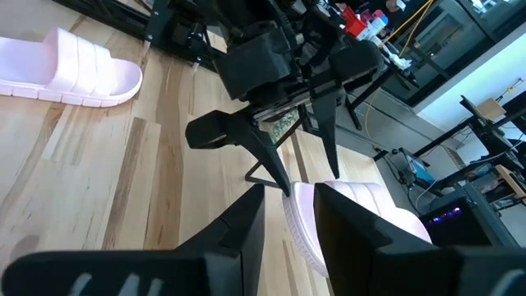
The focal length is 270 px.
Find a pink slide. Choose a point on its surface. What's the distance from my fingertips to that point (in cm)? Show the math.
Where the fingertips would meet: at (294, 193), depth: about 10.9 cm
Pink slide: at (61, 69), depth: about 34.2 cm
Forward = object depth - fingertip depth = 34.2 - 10.9 = 23.3 cm
Right of the fingertips: about -27.9 cm
Down from the fingertips: about -12.0 cm
Total distance = sqrt(forward^2 + right^2 + down^2) = sqrt(23.3^2 + (-27.9)^2 + (-12.0)^2) = 38.3 cm
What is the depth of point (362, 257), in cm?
6.5
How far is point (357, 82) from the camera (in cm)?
27.2
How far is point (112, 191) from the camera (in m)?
0.343
